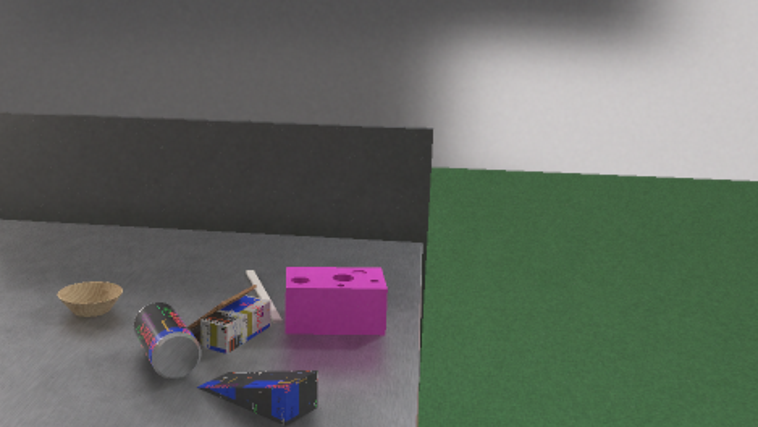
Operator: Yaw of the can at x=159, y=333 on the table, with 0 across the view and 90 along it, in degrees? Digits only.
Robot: 63
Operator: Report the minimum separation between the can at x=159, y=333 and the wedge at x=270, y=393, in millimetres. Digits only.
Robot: 26
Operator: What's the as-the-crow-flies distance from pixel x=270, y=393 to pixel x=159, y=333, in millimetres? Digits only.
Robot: 188
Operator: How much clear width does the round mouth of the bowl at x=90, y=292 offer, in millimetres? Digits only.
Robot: 97
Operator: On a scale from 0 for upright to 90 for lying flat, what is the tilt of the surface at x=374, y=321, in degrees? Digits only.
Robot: 0
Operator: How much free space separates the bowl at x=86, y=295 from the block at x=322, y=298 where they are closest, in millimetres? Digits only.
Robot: 259
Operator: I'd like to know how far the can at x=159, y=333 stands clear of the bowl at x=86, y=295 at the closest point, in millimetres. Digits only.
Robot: 124
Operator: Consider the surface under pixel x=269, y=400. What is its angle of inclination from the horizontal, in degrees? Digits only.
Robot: 90
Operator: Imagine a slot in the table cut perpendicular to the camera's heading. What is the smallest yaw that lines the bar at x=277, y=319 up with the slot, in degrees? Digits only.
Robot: 71
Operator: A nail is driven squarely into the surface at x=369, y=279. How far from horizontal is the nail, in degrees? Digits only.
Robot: 89
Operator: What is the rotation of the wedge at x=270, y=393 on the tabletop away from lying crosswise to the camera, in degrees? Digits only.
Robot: 34
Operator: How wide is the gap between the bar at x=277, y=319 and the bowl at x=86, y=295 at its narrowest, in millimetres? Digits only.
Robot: 223
